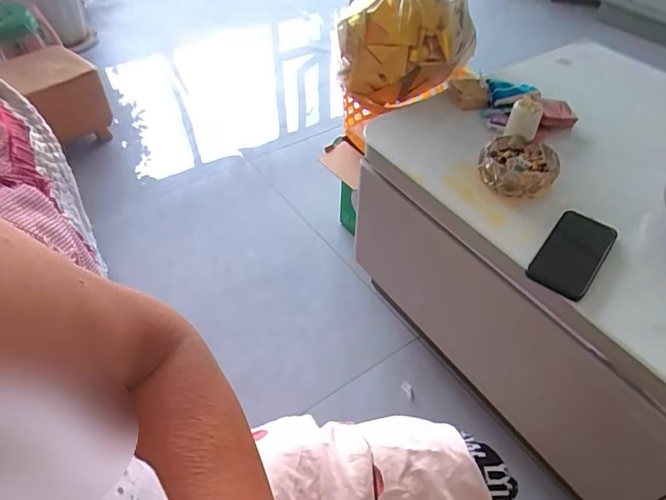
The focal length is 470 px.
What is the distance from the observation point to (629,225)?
30.16 inches

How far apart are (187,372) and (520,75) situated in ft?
3.600

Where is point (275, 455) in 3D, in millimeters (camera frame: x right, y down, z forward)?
(-47, 170, 389)

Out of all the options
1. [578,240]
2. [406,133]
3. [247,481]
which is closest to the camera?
[247,481]

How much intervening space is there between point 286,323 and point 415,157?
0.497 meters

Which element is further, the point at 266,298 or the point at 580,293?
the point at 266,298

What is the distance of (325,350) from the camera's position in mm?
1079

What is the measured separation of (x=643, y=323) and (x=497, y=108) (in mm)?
492

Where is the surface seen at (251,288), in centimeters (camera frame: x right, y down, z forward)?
(-23.5, 11.1, 136.4)

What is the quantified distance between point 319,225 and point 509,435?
28.71 inches

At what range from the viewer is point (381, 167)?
897 millimetres

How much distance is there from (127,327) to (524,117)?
2.348 ft

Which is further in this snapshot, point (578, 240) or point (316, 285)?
point (316, 285)

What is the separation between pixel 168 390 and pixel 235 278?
3.892 feet

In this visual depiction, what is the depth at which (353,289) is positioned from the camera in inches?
45.90

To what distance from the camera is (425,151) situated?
958 mm

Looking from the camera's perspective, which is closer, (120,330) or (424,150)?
(120,330)

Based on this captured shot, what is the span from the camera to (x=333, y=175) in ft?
3.996

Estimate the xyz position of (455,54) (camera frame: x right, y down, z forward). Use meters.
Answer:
(0.245, -0.392, 0.945)

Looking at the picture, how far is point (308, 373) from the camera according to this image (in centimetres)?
104.7

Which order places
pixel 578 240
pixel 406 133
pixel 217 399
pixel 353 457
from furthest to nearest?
pixel 406 133
pixel 578 240
pixel 353 457
pixel 217 399

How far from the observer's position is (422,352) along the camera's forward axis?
1.034 m

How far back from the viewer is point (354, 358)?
104.9 centimetres
